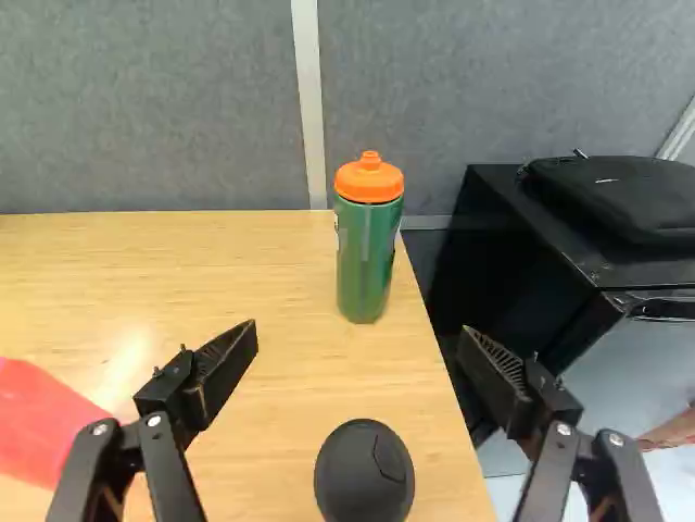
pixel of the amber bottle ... Amber bottle not visible
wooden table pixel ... [250, 262]
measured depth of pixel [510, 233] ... 17.8 inches
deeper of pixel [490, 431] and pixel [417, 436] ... Pixel [490, 431]
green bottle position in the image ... [368, 248]
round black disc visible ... True
